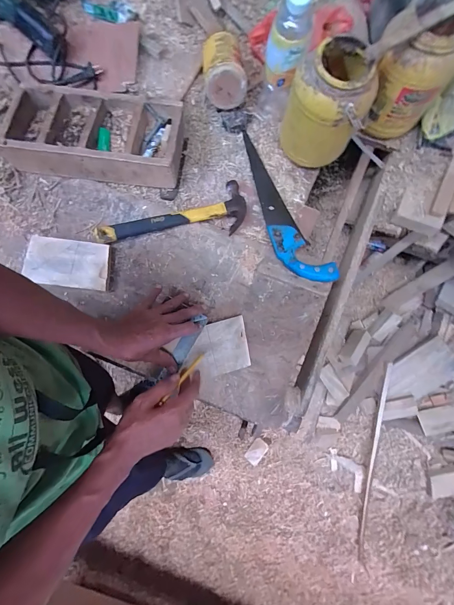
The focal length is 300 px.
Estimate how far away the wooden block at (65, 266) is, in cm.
62.5
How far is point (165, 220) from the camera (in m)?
0.655
